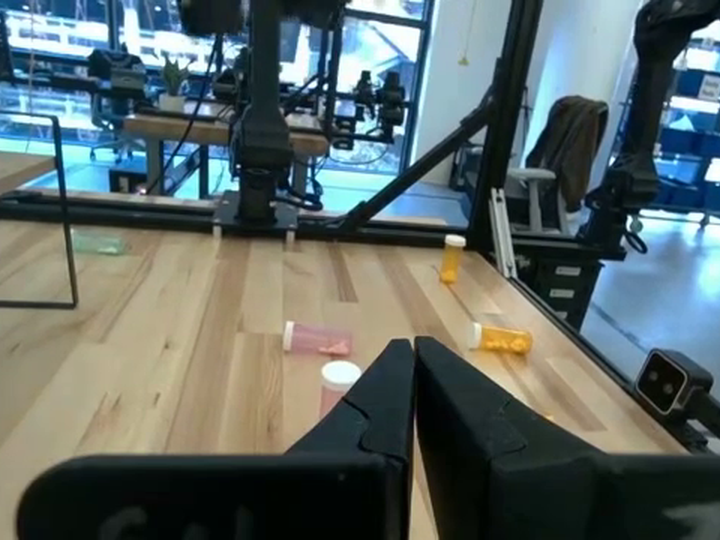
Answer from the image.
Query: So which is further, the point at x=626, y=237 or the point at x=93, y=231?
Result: The point at x=626, y=237.
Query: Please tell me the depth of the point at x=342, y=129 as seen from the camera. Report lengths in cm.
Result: 263.2 cm.
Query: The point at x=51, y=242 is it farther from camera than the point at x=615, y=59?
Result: No.
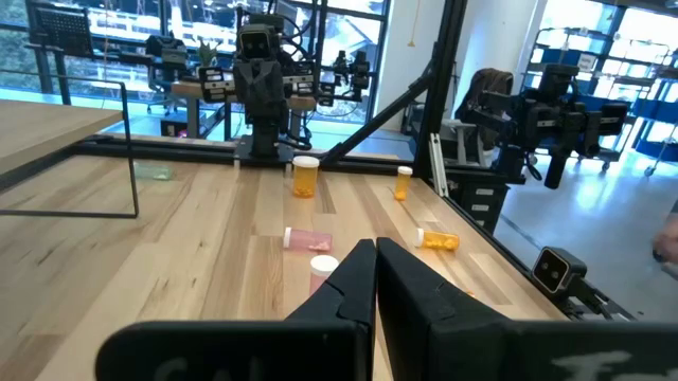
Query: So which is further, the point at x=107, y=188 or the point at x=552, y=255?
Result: The point at x=107, y=188.
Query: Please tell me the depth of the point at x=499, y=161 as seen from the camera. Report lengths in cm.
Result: 88.9 cm.
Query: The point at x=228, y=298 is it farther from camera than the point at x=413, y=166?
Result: No.
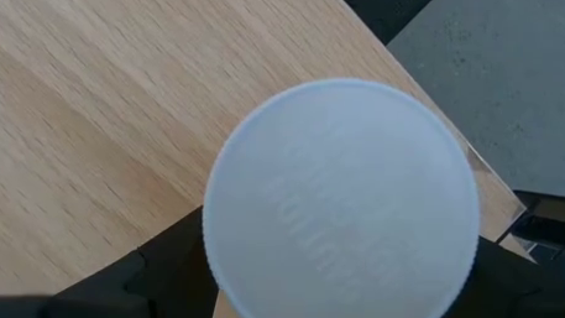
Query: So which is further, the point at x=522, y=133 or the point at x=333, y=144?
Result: The point at x=522, y=133.
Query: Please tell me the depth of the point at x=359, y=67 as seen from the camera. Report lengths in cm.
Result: 12.7 cm.
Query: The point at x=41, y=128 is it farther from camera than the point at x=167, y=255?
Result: Yes.
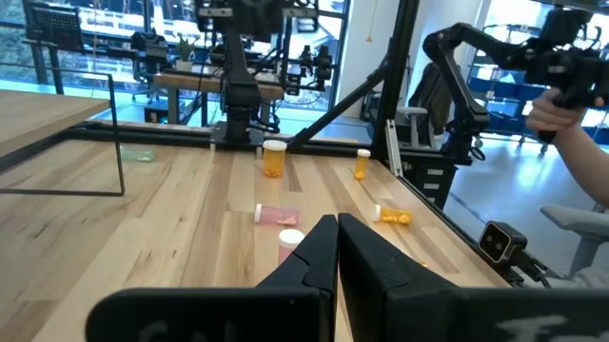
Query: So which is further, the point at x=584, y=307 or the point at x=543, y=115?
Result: The point at x=543, y=115.
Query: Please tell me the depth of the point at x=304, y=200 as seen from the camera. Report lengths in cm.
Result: 54.3 cm.
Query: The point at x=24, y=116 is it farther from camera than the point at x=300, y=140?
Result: No.
